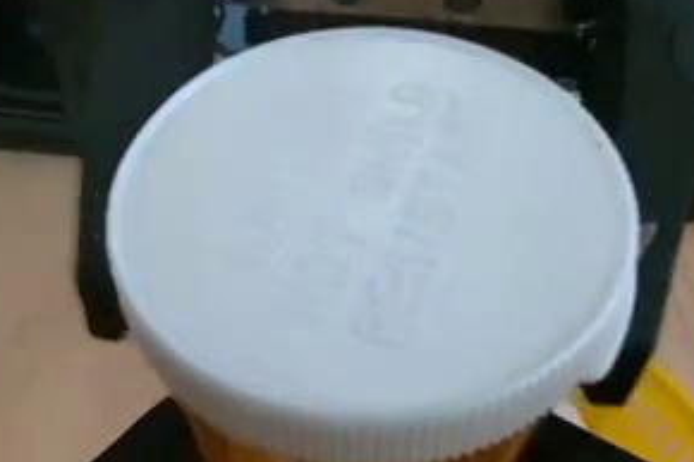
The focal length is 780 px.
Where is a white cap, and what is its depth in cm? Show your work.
Location: (374, 209)
Edges: (108, 248), (637, 248)
Size in pixels = 637 - 108 = 529 px
Actual size ≈ 4.3 cm
Depth = focal length × actual size / size in pixels = 780 × 4.3 / 529 = 6.3 cm
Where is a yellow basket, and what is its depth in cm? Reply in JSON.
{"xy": [661, 427], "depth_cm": 28.1}
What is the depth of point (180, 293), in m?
0.06
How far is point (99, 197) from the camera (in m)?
0.10
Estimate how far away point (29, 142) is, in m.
0.49
